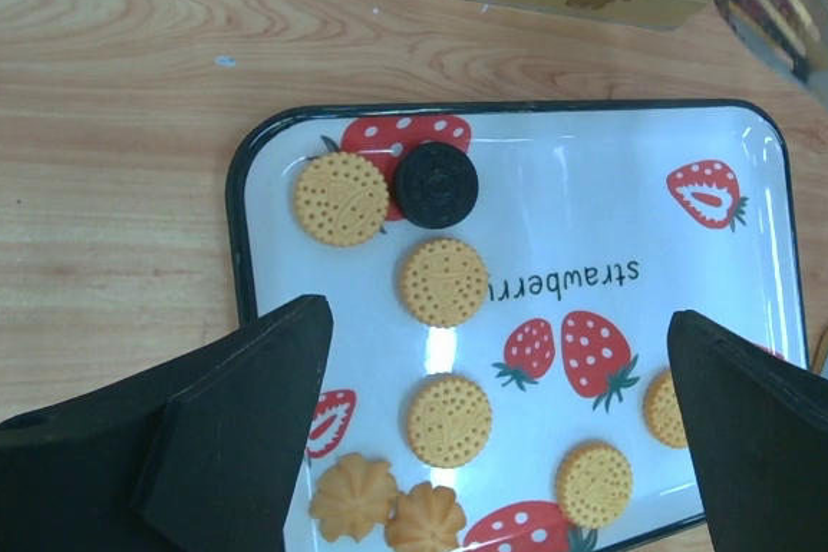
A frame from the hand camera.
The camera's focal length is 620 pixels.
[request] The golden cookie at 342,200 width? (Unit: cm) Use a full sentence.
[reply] The span of the golden cookie at 342,200 from edge to edge is 4.6 cm.
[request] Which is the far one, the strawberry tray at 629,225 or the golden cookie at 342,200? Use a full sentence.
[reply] Between the strawberry tray at 629,225 and the golden cookie at 342,200, the object deeper in the scene is the strawberry tray.
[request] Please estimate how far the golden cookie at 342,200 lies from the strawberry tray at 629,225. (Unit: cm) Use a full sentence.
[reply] The 3D distance between the golden cookie at 342,200 and the strawberry tray at 629,225 comes to 17.8 cm.
